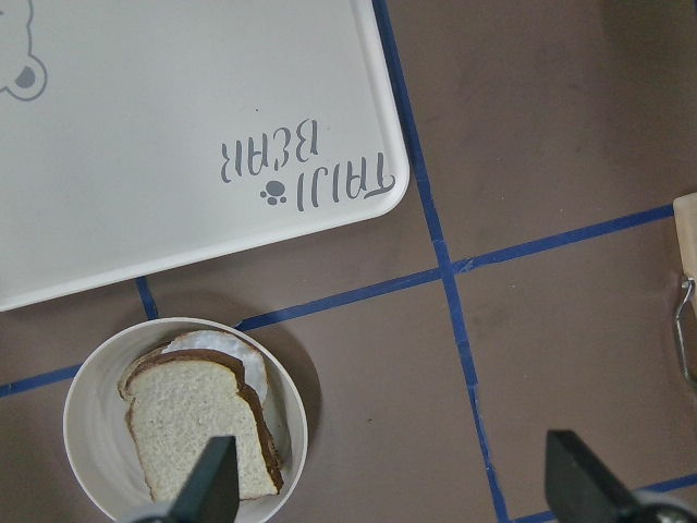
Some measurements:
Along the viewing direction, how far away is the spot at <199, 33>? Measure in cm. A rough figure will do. 39 cm
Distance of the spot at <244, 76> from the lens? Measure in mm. 390 mm
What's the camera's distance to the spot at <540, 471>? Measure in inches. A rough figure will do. 17 in
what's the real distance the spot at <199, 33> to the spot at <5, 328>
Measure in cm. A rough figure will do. 29 cm
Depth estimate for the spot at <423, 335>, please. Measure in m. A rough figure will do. 0.42 m
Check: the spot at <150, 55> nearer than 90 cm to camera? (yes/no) yes
